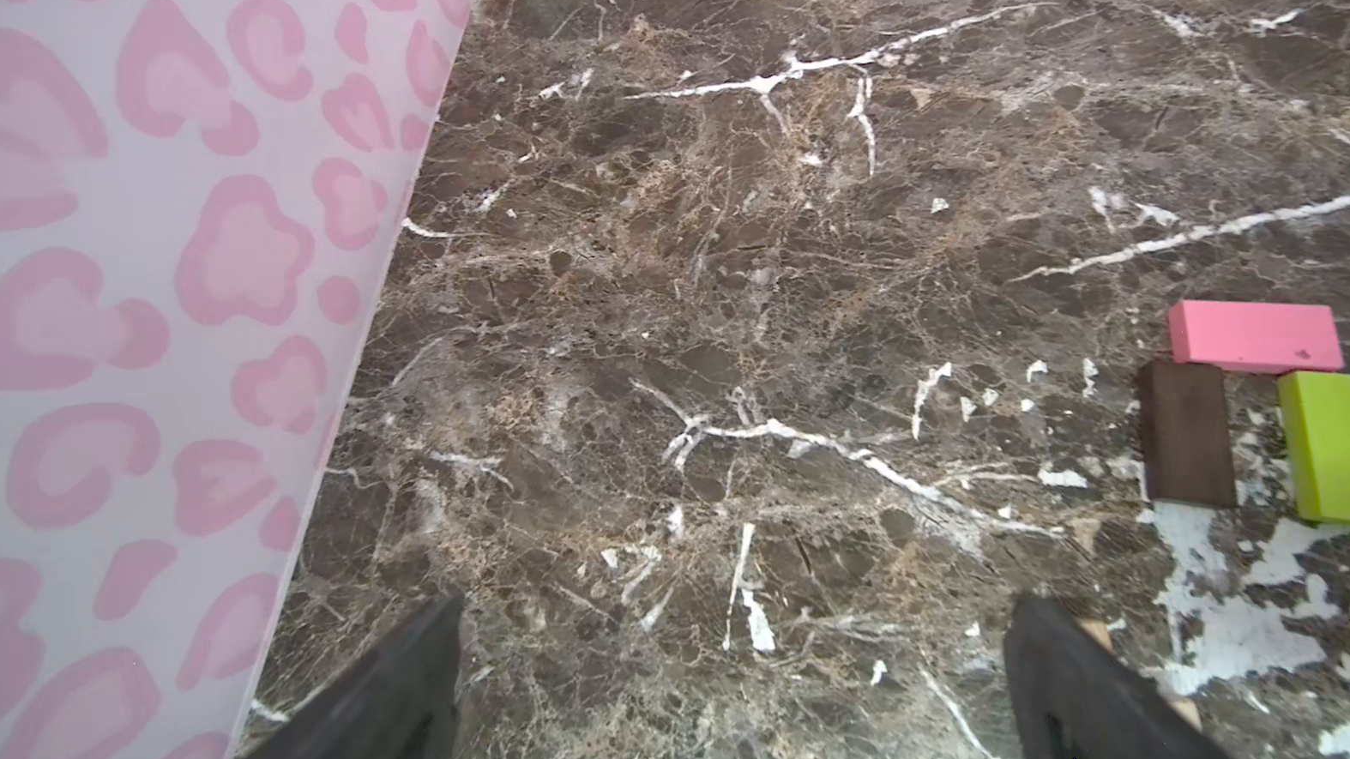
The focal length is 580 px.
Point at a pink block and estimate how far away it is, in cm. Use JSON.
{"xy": [1244, 337], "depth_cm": 27.0}
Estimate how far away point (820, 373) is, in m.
0.320
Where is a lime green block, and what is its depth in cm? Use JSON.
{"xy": [1342, 459], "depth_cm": 24.6}
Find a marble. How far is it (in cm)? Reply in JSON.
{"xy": [856, 141], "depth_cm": 36.7}
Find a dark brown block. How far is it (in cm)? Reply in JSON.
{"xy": [1182, 391], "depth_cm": 26.7}
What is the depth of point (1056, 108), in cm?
34.7
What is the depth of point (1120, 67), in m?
0.348
